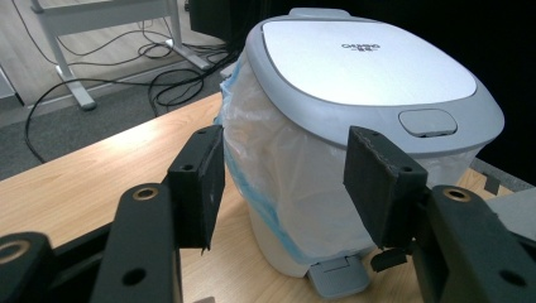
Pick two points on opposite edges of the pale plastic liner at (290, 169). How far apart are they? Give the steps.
Physical span ≈ 21.2 cm
Opposite edges: (221, 85), (356, 251)
Apparent span = √((356 − 221)² + (251 − 85)²) = 214 px
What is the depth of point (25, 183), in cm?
39.9
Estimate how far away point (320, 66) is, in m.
0.208
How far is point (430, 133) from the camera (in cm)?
17.3
